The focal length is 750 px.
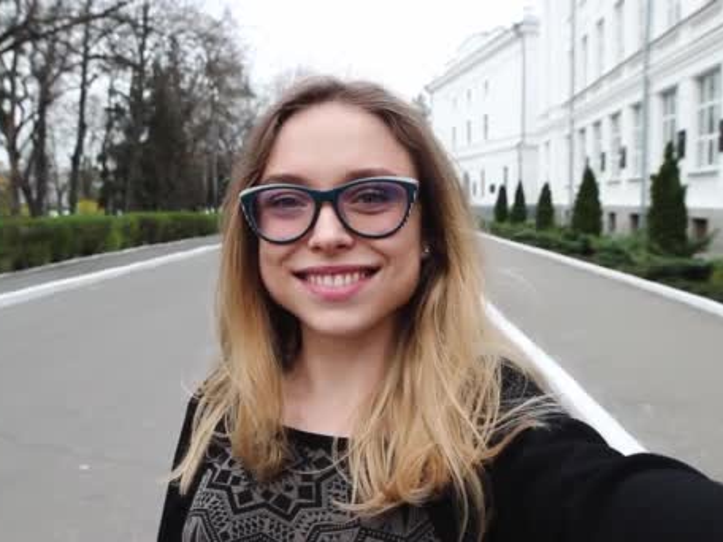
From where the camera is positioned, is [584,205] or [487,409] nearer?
[487,409]

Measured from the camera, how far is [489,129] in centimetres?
6046

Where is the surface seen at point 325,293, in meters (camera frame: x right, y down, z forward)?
(-0.07, 0.05, 1.50)

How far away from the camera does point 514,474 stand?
4.35ft

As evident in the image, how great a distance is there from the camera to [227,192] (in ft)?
5.82

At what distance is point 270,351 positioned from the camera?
1.75 meters

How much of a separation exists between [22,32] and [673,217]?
1772cm

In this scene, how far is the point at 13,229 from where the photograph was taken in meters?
16.7

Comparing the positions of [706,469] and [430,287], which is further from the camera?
[706,469]

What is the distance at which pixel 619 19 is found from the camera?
2807 centimetres

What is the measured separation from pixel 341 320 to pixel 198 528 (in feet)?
1.63

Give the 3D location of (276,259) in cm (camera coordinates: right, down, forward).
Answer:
(-18, -2, 157)

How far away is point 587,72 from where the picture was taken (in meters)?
32.7

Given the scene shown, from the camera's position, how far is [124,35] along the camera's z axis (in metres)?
23.5

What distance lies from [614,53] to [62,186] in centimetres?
5495

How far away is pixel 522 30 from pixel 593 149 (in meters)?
23.9

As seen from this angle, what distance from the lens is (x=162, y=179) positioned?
44.3 metres

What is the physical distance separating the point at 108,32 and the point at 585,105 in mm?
19504

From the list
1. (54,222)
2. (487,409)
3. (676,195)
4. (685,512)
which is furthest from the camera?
(54,222)

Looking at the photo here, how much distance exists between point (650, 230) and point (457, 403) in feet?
49.2

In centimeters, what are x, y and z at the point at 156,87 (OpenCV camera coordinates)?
(-1053, -939, 3828)

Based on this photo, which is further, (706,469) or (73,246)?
(73,246)

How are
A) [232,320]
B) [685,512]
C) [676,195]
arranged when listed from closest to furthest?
[685,512] → [232,320] → [676,195]
